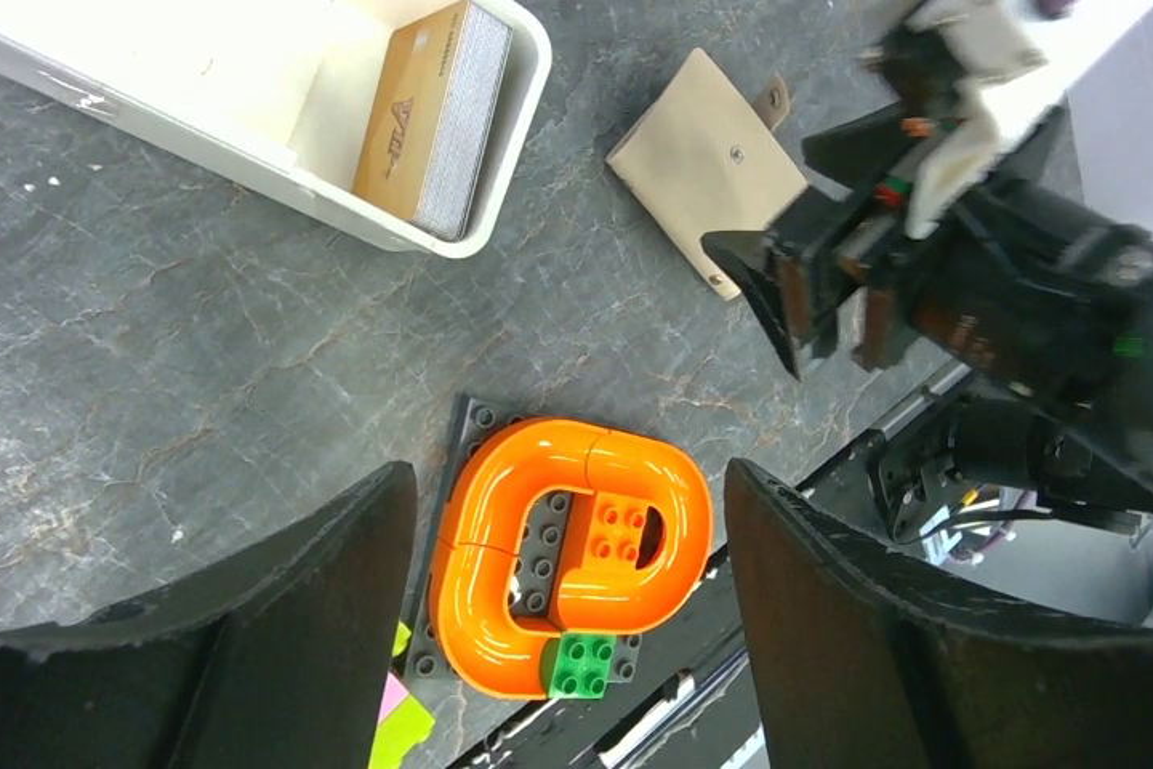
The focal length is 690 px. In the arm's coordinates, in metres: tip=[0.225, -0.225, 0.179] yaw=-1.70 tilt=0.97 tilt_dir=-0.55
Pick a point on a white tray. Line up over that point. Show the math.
White tray: at (237, 80)
Where the gripper would land: (370, 421)
Offset right in the picture ≈ -0.050 m
Offset up in the picture ≈ 0.132 m
Picture right, in the arm's axes = (cos(yaw), sin(yaw)) = (cos(-1.70), sin(-1.70)) = (-0.129, -0.992)
Picture up, in the arm's axes = (-sin(yaw), cos(yaw)) = (0.992, -0.129)
Move = offset right × picture right + offset up × picture up = -0.050 × (-0.129, -0.992) + 0.132 × (0.992, -0.129) = (0.137, 0.033) m
Goal = tip + move = (0.225, -0.225) + (0.137, 0.033) = (0.362, -0.192) m
Distance to move = √(0.137² + 0.033²) = 0.141 m
Lined up to begin with (within 0.02 m)? 0.141 ≥ 0.02, so no
